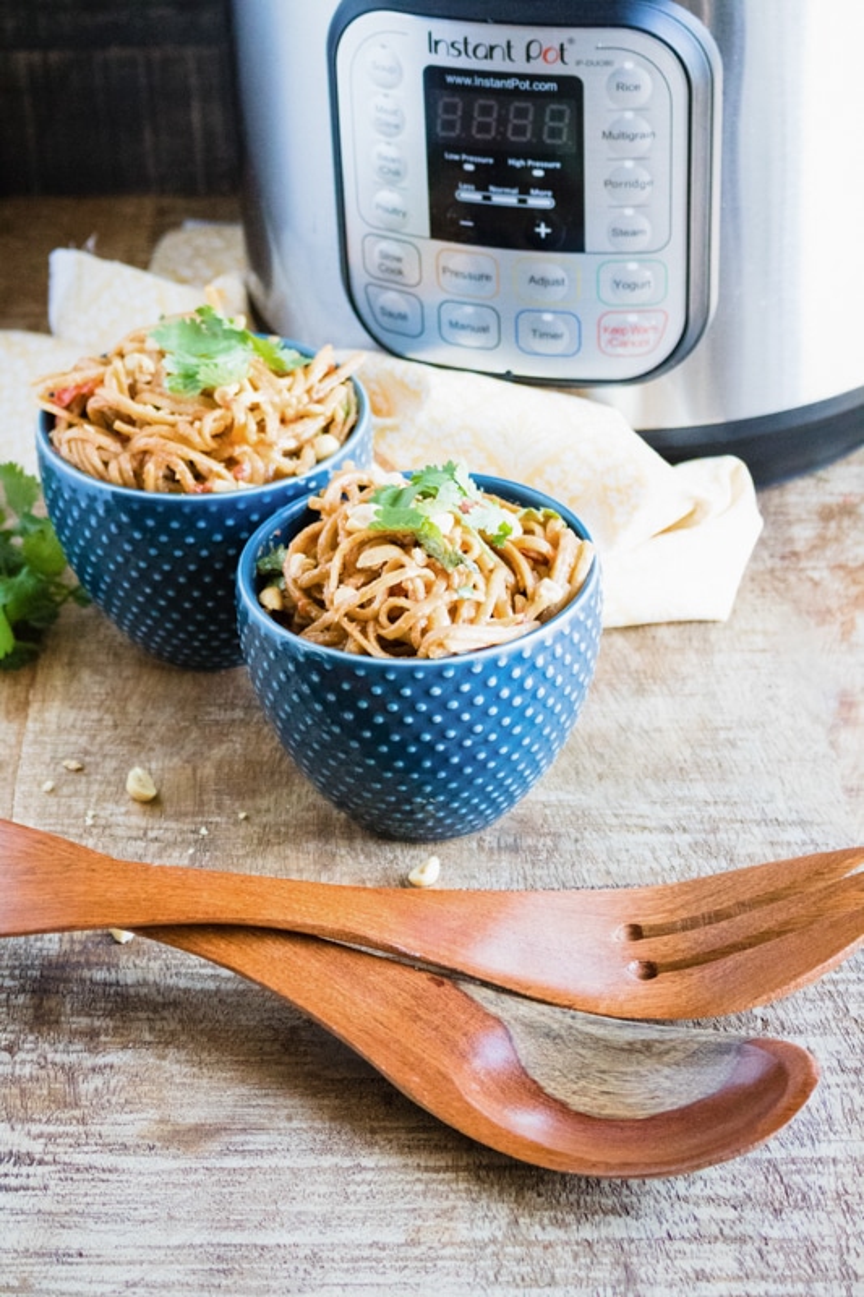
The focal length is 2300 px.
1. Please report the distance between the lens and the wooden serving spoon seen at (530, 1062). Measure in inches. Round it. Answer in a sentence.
Relative to the camera, the wooden serving spoon seen at (530, 1062) sits at a depth of 28 in.
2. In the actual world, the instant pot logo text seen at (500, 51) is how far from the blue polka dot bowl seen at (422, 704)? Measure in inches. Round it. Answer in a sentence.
Measured point to point, the instant pot logo text seen at (500, 51) and the blue polka dot bowl seen at (422, 704) are 11 in apart.
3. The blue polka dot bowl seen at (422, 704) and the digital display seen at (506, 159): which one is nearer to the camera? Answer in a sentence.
Looking at the blue polka dot bowl seen at (422, 704) and the digital display seen at (506, 159), the camera sits closer to the blue polka dot bowl.
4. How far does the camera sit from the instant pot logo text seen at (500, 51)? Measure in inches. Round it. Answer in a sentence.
The image puts the instant pot logo text seen at (500, 51) at a depth of 34 in.
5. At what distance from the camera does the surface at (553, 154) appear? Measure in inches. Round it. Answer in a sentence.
From where the picture was taken, the surface at (553, 154) is about 35 in away.
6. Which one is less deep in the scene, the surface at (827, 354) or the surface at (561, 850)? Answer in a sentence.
Depth-wise, of the surface at (827, 354) and the surface at (561, 850), the nearer is the surface at (561, 850).
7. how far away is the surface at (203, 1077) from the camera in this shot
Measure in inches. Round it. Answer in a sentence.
In this image, the depth of the surface at (203, 1077) is roughly 29 in.
